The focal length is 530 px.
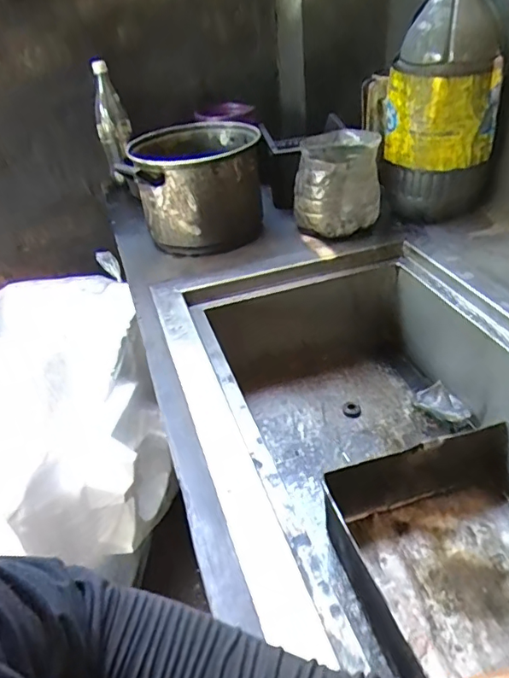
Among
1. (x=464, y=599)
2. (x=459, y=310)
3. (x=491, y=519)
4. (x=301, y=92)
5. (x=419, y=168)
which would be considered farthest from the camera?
(x=301, y=92)

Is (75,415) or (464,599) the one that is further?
(75,415)

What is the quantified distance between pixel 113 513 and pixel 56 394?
269mm

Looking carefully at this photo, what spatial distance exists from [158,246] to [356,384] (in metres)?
0.476

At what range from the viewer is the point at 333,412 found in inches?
36.36

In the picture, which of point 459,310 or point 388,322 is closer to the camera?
point 459,310

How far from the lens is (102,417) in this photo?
1112mm

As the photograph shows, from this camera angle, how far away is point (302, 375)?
1.054 m

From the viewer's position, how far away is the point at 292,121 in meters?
1.416

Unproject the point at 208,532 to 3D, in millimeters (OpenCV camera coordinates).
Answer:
(-45, 192, 523)

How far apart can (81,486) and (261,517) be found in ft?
2.000

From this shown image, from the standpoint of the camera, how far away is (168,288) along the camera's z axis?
0.931 metres

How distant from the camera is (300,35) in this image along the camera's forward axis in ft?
3.972

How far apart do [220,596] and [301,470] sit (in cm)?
37.6

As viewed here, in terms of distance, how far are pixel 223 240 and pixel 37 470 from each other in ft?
1.834

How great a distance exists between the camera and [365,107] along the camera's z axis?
106.1 cm

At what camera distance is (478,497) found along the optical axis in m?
0.755

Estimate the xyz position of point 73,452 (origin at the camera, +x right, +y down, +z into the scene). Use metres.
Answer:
(-0.357, 0.224, 1.039)

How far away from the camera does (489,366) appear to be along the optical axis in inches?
33.74

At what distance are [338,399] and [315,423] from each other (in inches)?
2.82

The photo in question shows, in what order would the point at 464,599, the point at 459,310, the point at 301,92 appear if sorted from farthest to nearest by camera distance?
the point at 301,92 > the point at 459,310 > the point at 464,599

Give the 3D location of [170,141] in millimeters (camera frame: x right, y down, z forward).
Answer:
(-176, -413, 1097)

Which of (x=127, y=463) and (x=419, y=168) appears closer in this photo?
(x=419, y=168)
